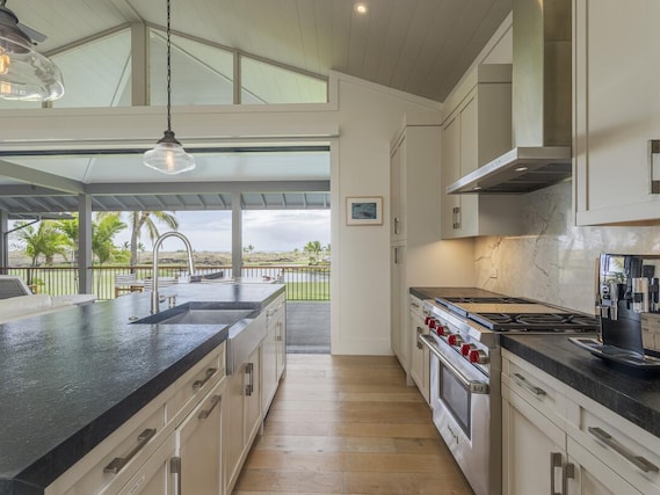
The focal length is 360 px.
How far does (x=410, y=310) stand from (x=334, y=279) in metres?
1.26

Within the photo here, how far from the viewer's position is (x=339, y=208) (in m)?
4.11

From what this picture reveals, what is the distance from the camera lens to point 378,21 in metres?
2.99

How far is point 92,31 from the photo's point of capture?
4243 mm

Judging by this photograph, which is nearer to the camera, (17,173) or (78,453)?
(78,453)

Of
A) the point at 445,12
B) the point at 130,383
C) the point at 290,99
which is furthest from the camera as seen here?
the point at 290,99

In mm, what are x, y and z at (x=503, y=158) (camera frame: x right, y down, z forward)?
(795, -409, 1646)

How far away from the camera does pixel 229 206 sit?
8082 mm

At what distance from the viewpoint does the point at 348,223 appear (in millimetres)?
4095

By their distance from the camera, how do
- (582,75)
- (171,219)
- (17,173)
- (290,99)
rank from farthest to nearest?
(171,219), (17,173), (290,99), (582,75)

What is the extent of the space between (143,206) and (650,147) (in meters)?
8.84

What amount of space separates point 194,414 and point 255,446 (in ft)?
3.85

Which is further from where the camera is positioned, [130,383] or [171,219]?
[171,219]

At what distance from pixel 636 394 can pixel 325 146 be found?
3842 mm

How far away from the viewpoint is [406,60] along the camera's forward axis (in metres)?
3.44

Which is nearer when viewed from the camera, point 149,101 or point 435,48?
point 435,48

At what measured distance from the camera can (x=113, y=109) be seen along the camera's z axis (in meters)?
4.09

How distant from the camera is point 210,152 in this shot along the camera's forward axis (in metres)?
4.49

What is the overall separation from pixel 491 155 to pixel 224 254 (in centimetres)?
612

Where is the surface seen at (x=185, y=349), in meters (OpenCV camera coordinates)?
(-0.49, 0.34, 1.19)

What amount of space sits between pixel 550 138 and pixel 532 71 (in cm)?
37

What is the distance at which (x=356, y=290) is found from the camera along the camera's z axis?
4.10 metres

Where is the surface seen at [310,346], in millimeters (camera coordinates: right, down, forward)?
(-252, 1233, 4445)
